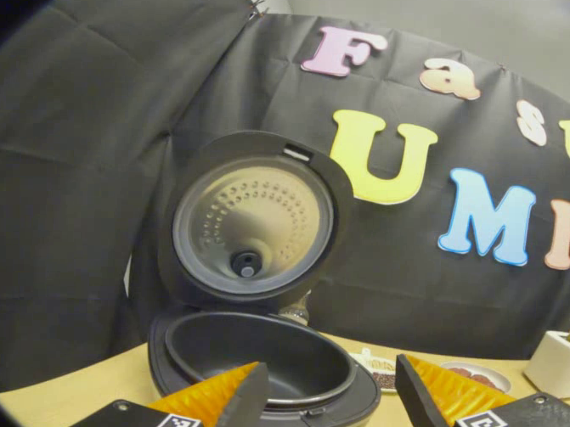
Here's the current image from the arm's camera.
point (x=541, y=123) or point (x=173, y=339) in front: point (x=173, y=339)
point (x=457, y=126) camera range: 79.0 cm
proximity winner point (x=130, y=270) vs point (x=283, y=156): point (x=283, y=156)
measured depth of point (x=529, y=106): 75.4 cm
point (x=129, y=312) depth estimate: 71.5 cm
